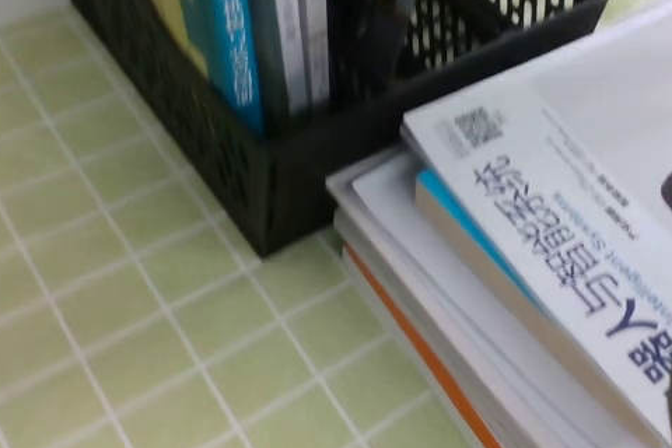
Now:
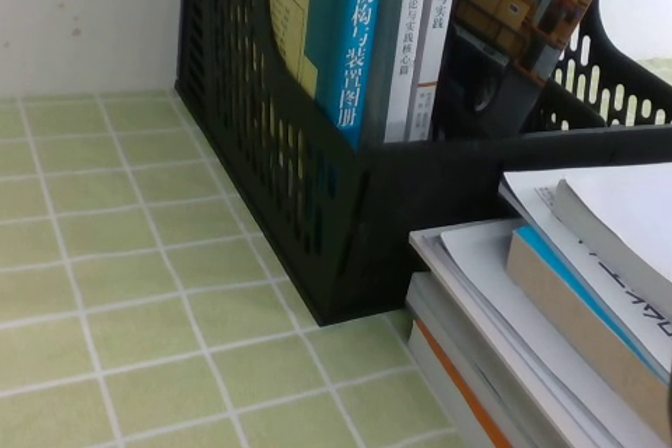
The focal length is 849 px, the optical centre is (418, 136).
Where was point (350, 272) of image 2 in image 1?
[278, 223]
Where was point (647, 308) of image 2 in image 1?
[536, 244]
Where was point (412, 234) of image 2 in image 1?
[327, 180]
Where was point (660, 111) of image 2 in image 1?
out of view
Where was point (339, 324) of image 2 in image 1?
[278, 252]
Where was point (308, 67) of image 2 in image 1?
[196, 53]
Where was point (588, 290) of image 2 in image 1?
[483, 234]
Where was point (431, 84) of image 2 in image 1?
[322, 32]
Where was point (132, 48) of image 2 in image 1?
out of view
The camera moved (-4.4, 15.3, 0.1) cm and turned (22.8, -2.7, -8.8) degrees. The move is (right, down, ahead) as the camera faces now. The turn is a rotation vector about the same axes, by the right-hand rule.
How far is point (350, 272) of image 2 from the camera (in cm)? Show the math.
Match in image 1: (278, 223)
Lens distortion: small
With the camera's turn undone = (278, 223) rotated by (-22.8, 2.7, 8.8) degrees = (263, 572)
Parallax in y = 572 - 272 = 300 px
Pixels from centre = 572 - 136 = 436 px
Depth = (focal length * move down - pixels from centre * move ahead) / parallax = (849 * 15.3 - 436 * 0.1) / 300 = (12989.7 - 43.6) / 300 = 12946.1 / 300 = 43.2 cm
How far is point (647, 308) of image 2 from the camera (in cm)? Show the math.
Match in image 1: (536, 244)
Lens distortion: small
With the camera's turn undone = (536, 244) rotated by (-22.8, 2.7, 8.8) degrees = (549, 653)
Parallax in y = 653 - 308 = 345 px
Pixels from centre = 653 - 136 = 517 px
Depth = (focal length * move down - pixels from centre * move ahead) / parallax = (849 * 15.3 - 517 * 0.1) / 345 = (12989.7 - 51.7) / 345 = 12938 / 345 = 37.5 cm
